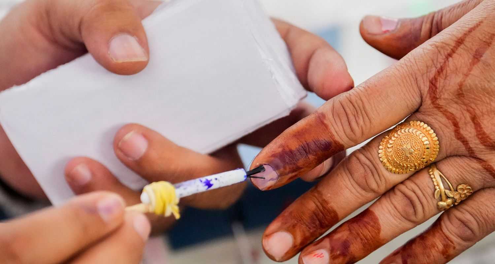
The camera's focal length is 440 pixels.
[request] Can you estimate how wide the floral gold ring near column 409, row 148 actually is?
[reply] About 23 mm
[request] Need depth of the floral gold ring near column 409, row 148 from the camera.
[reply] About 162 mm
